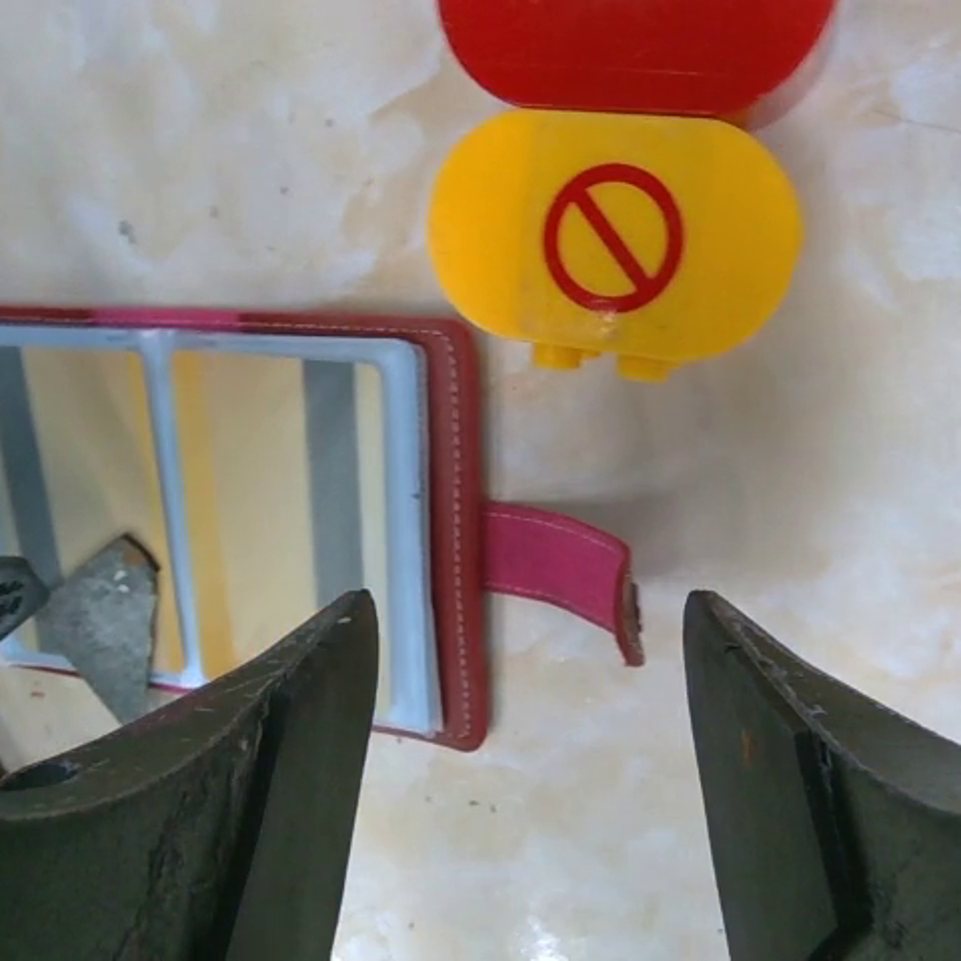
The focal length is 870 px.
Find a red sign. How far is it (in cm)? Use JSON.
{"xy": [573, 199], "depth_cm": 14.3}
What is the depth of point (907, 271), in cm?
16.0
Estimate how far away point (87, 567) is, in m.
0.225
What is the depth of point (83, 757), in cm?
8.0
